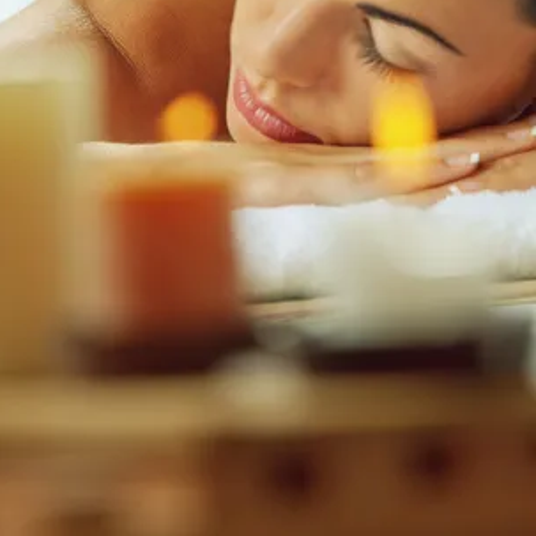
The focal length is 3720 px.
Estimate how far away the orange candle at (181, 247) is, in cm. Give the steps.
Edges: (175, 176), (175, 337)
Actual size: about 5.3 cm
Size in pixels = 337 - 176 = 161 px
Distance = focal length * actual size / size in pixels = 3720 * 5.3 / 161 = 122.5 cm
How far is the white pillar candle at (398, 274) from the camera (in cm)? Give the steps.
Edges: (321, 273), (496, 273)
Actual size: about 5.6 cm
Size in pixels = 496 - 321 = 175 px
Distance = focal length * actual size / size in pixels = 3720 * 5.6 / 175 = 119.0 cm
